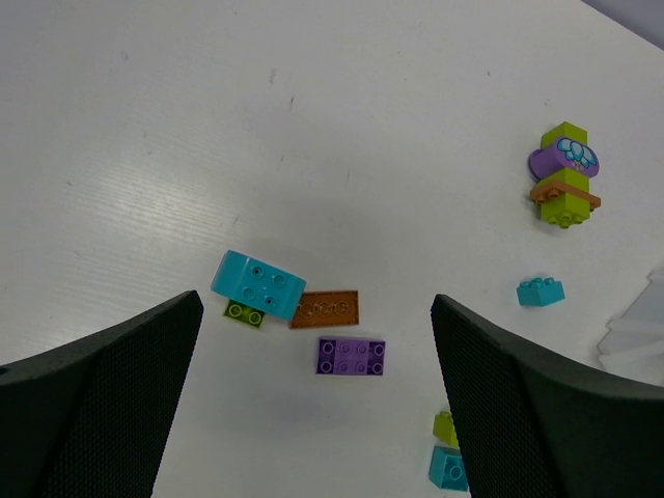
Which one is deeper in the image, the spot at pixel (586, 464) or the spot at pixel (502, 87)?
That's the spot at pixel (502, 87).
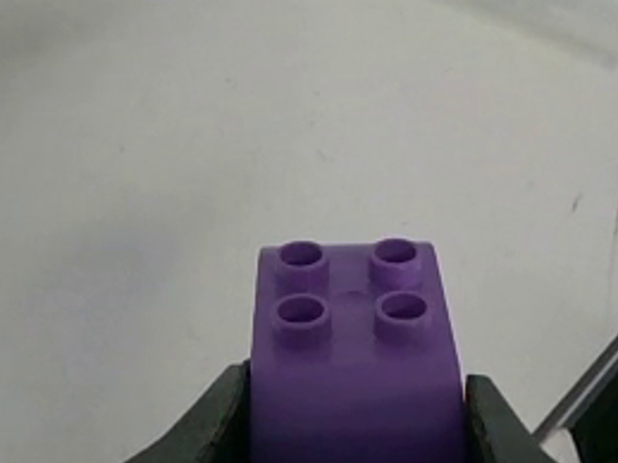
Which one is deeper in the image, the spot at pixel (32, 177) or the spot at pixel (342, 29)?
That's the spot at pixel (342, 29).
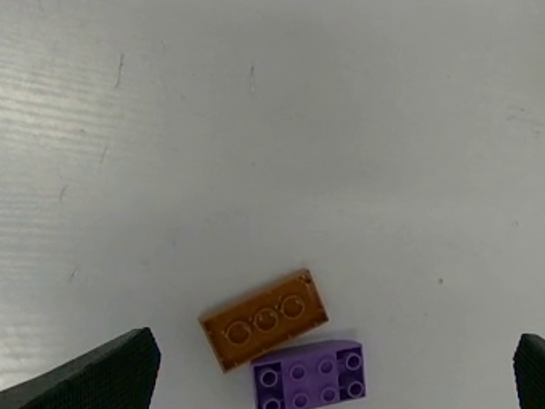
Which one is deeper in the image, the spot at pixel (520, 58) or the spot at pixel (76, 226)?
That's the spot at pixel (520, 58).
